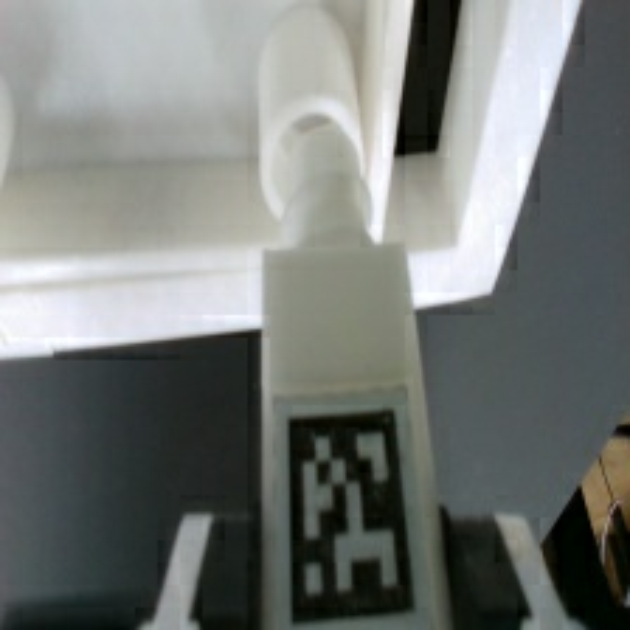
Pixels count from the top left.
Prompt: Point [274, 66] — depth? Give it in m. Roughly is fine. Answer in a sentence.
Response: The range from the camera to point [274, 66] is 0.14 metres.

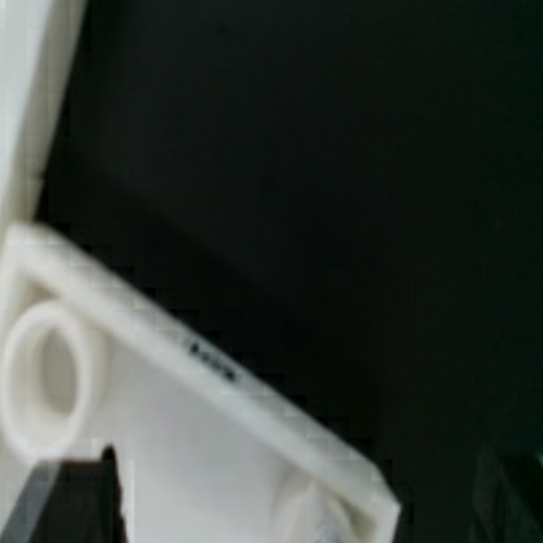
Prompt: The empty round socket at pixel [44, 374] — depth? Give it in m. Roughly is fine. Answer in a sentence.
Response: The range from the camera to the empty round socket at pixel [44, 374] is 0.18 metres.

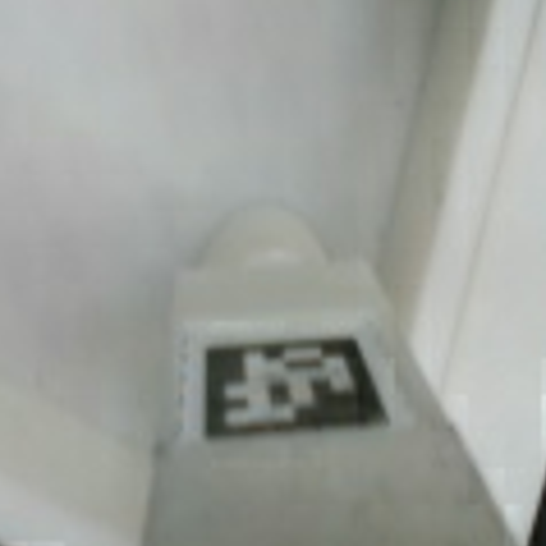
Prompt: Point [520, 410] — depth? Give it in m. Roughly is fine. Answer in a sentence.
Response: The range from the camera to point [520, 410] is 0.13 metres.

